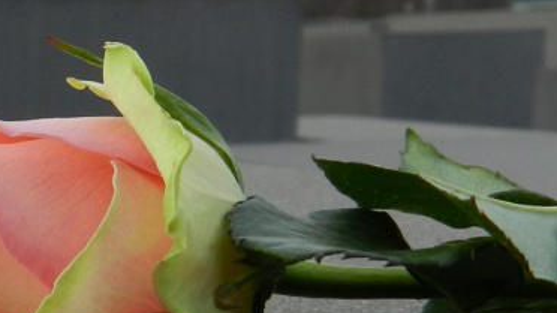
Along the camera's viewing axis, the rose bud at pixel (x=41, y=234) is 27.4 centimeters out.
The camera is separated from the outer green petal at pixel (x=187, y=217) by 27.0 centimeters.
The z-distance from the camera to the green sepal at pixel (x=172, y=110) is 28.7 centimeters.
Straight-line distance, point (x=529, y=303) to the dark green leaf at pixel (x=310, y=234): 3.6 centimeters.
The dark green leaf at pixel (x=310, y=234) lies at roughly 27.5 centimeters from the camera.
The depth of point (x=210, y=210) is 27.6 centimeters.
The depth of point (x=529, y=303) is 28.6 centimeters.
